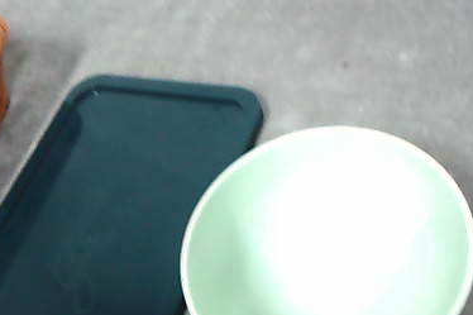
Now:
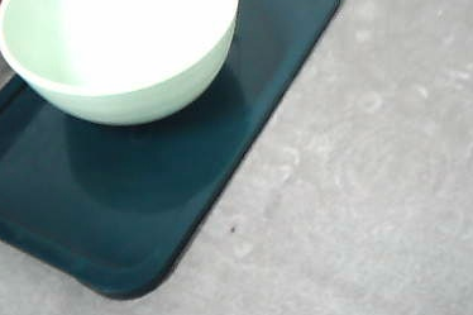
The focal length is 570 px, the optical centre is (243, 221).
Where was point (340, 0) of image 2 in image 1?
[263, 118]
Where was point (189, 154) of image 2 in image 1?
out of view
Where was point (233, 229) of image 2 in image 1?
out of view
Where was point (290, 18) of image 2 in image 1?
[216, 147]
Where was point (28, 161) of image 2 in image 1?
out of view
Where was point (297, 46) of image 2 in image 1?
hidden
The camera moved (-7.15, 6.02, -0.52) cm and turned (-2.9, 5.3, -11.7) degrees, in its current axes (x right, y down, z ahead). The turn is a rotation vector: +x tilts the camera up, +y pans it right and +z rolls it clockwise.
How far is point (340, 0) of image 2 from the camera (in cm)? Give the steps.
In image 1: (263, 118)
Lens distortion: small
Without the rotation = (263, 118) rotated by (2.9, -5.3, 11.7) degrees = (234, 89)
Shift in x = 234 − 340 = -106 px
Pixels from centre = 234 − 243 = -9 px
Depth = (focal length × move right − pixels from centre × move ahead) / shift = (570 × (-7.15) − (-9) × (-0.52)) / (-106) = (-4075.5 − 4.68) / (-106) = -4080.18 / (-106) = 38.5 cm
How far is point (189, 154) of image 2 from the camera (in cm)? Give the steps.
In image 1: out of view, so can't triangulate
Depth ≈ 33.1 cm
